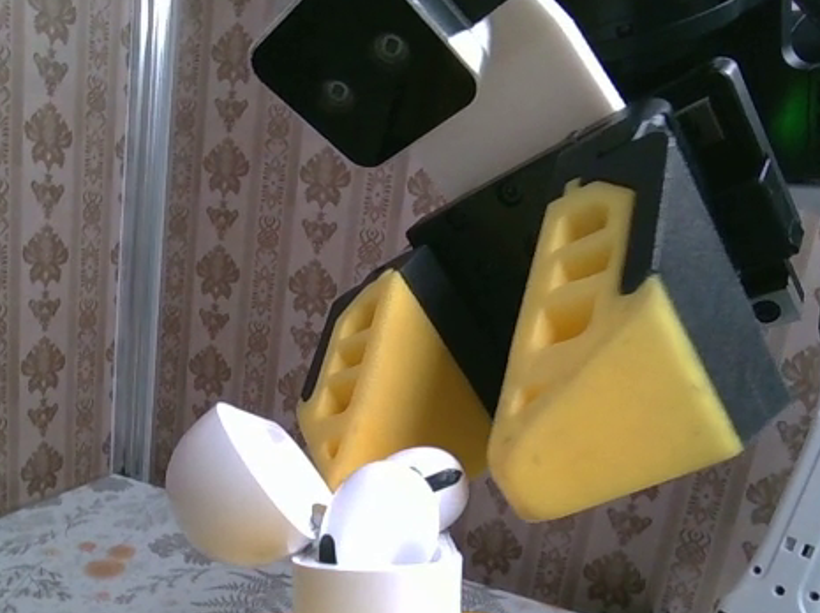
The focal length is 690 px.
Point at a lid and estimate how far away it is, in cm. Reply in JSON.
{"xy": [244, 490], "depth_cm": 7.9}
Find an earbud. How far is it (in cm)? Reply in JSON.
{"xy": [381, 516], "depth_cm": 8.3}
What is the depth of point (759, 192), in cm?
14.0
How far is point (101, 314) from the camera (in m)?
0.921
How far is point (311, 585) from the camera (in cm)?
7.9
